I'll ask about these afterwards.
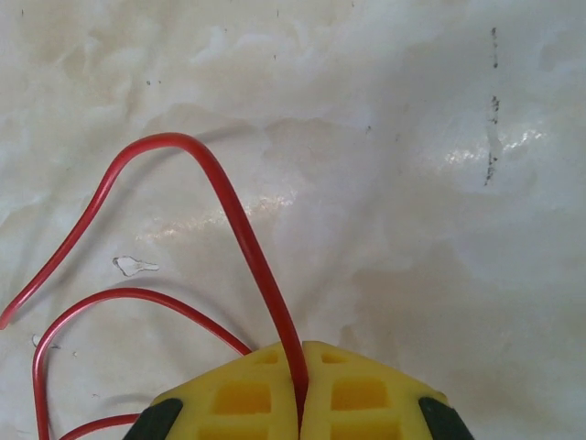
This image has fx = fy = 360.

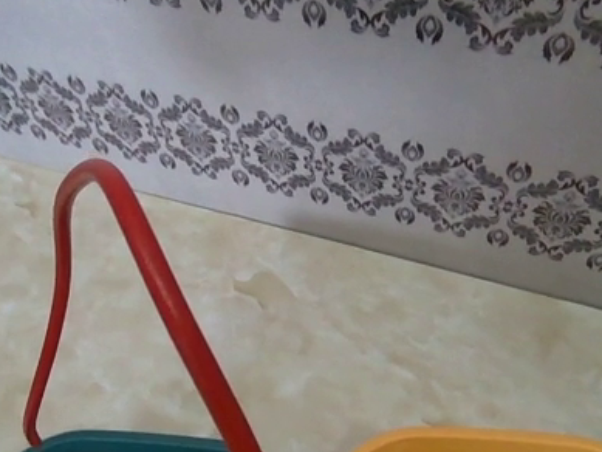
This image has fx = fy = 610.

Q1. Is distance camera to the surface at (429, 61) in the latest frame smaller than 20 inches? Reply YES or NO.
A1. YES.

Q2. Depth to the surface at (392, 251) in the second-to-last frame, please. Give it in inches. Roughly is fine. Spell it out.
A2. Four inches.

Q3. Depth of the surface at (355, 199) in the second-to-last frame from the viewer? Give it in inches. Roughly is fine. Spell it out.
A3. Four inches.

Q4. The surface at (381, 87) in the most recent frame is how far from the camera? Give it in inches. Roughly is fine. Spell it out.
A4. Fourteen inches.

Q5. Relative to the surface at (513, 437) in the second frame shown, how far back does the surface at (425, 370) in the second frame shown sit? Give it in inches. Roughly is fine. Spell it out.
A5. Four inches.

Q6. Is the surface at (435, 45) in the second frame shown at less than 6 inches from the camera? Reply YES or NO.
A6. NO.

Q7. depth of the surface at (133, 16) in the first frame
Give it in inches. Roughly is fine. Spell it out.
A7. Four inches.

